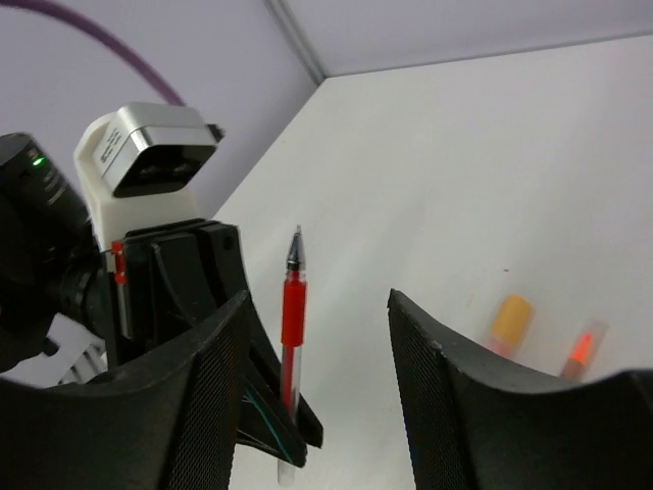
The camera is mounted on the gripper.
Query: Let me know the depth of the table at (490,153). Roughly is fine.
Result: 0.49m.
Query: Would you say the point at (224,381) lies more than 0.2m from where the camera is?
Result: No.
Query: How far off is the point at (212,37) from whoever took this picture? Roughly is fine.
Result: 0.73m.
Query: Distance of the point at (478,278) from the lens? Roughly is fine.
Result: 0.39m.
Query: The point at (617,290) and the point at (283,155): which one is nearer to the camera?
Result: The point at (617,290).
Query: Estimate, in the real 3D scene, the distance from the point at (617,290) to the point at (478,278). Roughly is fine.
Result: 0.11m.
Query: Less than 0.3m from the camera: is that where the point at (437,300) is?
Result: No.
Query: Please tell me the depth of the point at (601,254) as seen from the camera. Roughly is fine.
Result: 0.34m.
